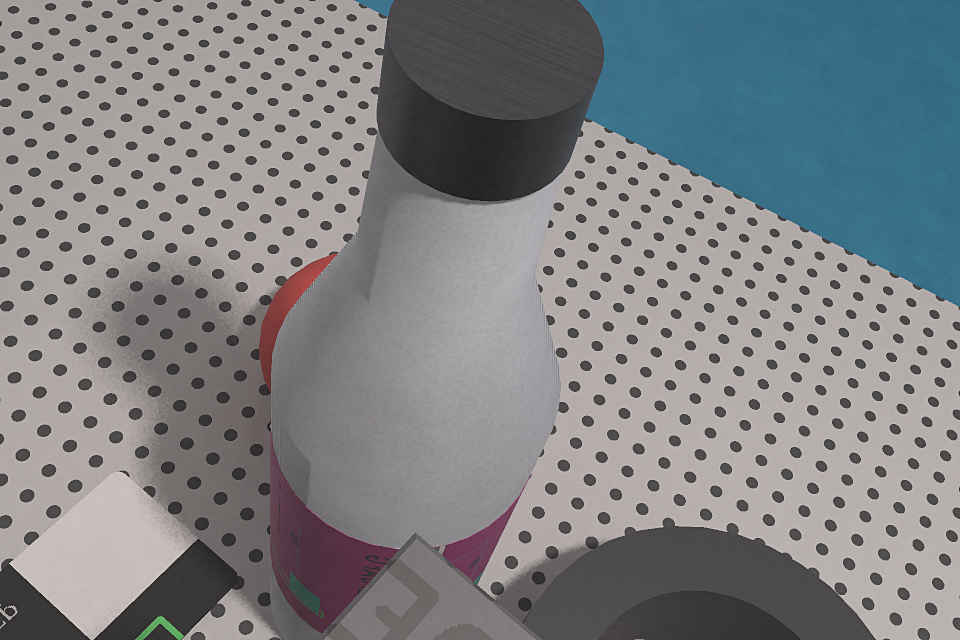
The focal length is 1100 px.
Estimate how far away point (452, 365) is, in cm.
19.0
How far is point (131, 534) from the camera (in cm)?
33.8
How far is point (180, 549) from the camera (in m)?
0.338
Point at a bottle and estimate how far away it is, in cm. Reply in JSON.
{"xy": [429, 308], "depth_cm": 17.9}
